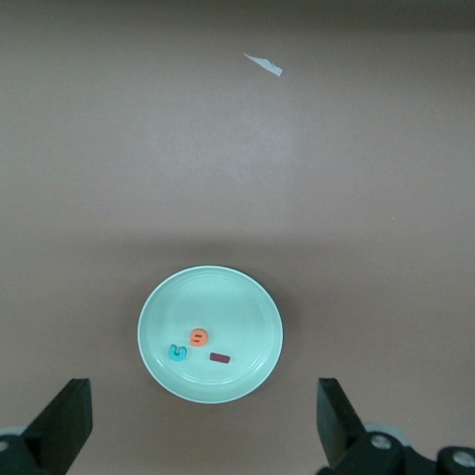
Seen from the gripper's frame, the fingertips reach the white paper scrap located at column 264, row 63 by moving 55 millimetres right, 263 millimetres up and 355 millimetres forward.
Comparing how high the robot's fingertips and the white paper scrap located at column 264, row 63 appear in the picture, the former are lower.
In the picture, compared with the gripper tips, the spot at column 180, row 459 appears lower.
